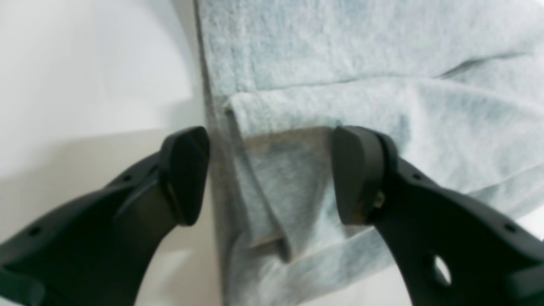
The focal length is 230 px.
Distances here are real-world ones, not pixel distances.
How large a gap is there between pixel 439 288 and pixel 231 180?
8.1cm

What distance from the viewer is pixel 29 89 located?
9.3cm

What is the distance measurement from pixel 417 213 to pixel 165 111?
10.7 centimetres

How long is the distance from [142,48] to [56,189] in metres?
0.072

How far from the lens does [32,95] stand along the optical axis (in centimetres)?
9.3

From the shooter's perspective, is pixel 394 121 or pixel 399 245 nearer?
pixel 399 245

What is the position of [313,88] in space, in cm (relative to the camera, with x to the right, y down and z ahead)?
(1.7, -3.2, 10.9)

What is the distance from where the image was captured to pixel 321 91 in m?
0.108

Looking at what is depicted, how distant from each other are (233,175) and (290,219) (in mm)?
34

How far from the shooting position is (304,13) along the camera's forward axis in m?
0.104

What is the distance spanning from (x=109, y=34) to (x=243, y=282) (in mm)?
130

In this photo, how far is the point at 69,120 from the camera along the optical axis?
0.098 metres

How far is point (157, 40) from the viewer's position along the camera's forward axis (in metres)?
0.100

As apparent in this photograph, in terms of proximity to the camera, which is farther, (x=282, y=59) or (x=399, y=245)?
(x=282, y=59)

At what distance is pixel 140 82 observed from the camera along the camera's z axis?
0.102 m

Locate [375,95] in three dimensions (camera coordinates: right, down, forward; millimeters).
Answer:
(47, -29, 110)

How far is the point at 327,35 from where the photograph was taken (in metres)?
0.107

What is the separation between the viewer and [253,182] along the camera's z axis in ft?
0.345

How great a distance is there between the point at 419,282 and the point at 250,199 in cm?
6.8

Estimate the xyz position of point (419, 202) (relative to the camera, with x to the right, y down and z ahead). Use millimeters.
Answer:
(42, 14, 67)
